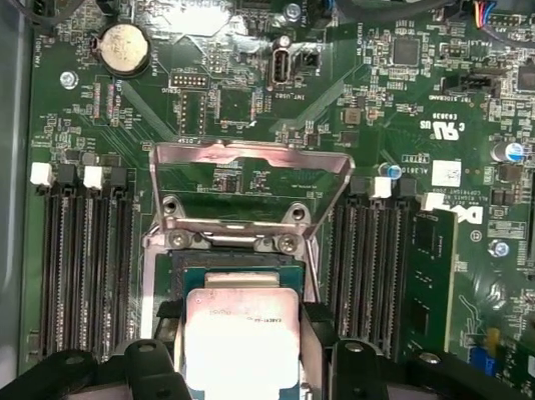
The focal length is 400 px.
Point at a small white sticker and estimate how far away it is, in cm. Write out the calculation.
Pixel: (446, 172)
Edge pixels: (432, 173), (460, 173)
Size in the image = 460 - 432 = 28 px
Real size ≈ 1.3 cm
Depth = focal length · real size / size in the image = 400 · 1.3 / 28 = 18.6 cm
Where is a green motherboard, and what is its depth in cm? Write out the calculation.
Pixel: (402, 124)
Edge pixels: (31, 174), (533, 201)
Size in the image = √((533 - 31)² + (201 - 174)²) = 503 px
Real size ≈ 22.0 cm
Depth = focal length · real size / size in the image = 400 · 22.0 / 503 = 17.5 cm
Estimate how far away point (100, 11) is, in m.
0.171
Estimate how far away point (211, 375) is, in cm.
14.1
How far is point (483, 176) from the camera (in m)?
0.179
